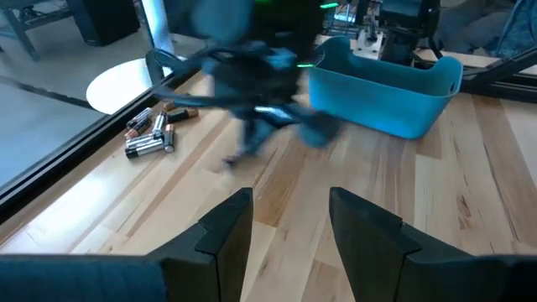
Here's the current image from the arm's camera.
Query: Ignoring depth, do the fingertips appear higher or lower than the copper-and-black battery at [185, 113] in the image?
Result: In the image, the fingertips appear lower than the copper-and-black battery at [185, 113].
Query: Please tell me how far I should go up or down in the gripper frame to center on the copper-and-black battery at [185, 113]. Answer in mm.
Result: You'd move 30 millimetres down.
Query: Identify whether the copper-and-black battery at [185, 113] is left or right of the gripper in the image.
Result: My answer: left.
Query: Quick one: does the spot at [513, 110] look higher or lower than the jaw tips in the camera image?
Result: In the camera image, the spot at [513, 110] appears higher than the jaw tips.
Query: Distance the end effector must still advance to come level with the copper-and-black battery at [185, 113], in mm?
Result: 318 millimetres from the fingertips.
